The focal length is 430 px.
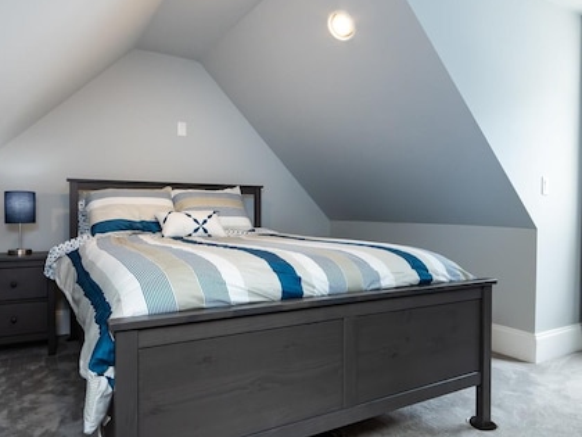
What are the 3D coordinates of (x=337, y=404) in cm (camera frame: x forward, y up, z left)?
(160, -68, -16)

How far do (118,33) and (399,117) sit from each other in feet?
6.21

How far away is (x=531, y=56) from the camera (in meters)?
2.83

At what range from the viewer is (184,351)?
1.24 m

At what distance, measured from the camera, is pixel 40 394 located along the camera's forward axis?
2068mm

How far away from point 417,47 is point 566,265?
1.88 meters

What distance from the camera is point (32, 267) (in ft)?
8.34

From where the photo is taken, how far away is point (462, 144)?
9.30 ft

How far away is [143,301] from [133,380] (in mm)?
214

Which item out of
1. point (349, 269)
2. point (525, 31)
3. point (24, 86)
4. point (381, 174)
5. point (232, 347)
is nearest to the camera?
point (232, 347)

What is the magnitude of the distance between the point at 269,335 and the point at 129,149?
249 centimetres

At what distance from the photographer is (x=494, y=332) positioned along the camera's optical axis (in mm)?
3258

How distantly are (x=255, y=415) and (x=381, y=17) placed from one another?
209 centimetres

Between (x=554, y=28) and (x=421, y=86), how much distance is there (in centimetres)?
102

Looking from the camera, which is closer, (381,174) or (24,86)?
(24,86)

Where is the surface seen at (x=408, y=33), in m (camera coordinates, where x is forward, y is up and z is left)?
(2.41, 1.00, -0.62)

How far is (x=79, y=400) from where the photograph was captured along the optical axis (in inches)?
80.0

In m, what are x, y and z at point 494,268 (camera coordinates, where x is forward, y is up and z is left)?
(3.24, -0.35, -1.41)

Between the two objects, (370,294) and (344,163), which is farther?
(344,163)

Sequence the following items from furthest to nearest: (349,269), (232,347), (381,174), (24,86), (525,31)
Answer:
1. (381,174)
2. (525,31)
3. (24,86)
4. (349,269)
5. (232,347)

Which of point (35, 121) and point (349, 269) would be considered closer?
point (349, 269)

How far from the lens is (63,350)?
2735 millimetres

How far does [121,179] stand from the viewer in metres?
3.31
